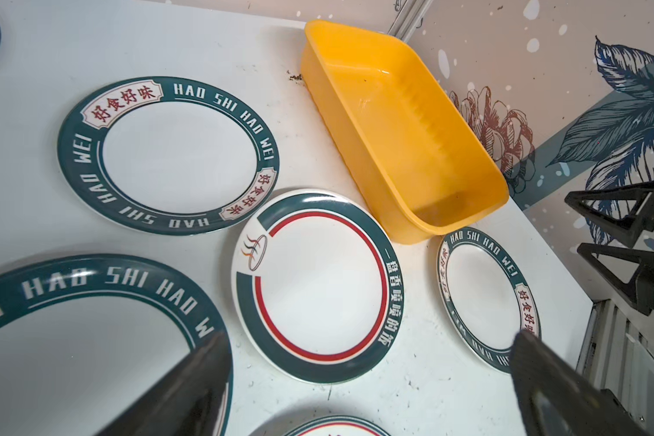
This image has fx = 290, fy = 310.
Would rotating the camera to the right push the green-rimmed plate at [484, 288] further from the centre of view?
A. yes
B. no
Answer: B.
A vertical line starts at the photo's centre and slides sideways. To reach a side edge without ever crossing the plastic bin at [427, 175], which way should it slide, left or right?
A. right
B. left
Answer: B.
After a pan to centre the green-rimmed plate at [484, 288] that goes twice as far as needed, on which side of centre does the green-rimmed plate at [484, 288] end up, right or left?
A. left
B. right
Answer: A.
